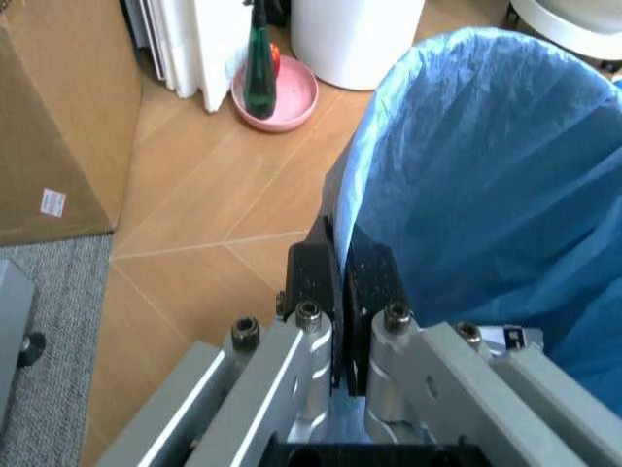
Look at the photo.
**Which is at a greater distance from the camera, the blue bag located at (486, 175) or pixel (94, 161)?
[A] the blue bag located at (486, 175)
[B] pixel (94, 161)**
[B]

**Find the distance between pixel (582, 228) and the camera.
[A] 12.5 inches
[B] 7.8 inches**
[B]

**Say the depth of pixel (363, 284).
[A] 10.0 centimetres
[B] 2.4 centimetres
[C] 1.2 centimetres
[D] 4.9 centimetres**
[A]

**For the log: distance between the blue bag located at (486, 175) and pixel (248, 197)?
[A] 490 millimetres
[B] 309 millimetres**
[A]

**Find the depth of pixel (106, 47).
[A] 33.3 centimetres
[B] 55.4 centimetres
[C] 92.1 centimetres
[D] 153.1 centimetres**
[B]

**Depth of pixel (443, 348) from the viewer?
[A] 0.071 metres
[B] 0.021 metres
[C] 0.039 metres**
[A]

